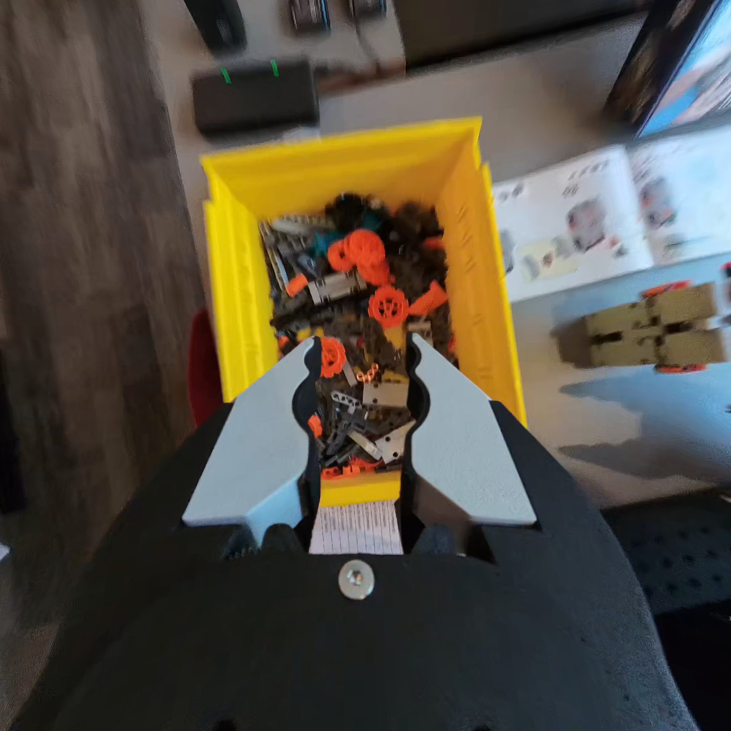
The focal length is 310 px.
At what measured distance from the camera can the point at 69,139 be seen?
42.81 inches

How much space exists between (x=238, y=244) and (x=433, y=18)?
337 millimetres

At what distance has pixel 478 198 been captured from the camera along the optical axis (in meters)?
0.24

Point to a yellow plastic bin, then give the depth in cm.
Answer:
(340, 169), 25.5 cm

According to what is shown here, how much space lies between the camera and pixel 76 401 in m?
1.06

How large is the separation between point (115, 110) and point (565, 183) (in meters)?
1.51

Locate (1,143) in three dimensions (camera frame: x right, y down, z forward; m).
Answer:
(-1.300, -0.792, 1.095)

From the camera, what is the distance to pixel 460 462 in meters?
0.07

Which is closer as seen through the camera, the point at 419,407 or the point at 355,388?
the point at 419,407

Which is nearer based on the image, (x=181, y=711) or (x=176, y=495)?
(x=181, y=711)

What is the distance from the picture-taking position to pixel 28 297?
3.532 feet

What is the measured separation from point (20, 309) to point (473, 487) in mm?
1609

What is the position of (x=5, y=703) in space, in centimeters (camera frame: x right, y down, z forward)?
(-123.4, 115.7, 105.0)

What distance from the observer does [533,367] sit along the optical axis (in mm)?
320

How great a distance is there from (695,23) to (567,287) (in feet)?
0.67

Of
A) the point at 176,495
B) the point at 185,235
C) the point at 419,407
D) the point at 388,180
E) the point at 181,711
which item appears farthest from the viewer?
the point at 185,235

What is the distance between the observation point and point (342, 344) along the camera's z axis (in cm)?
31.2

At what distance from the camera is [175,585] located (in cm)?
5.3
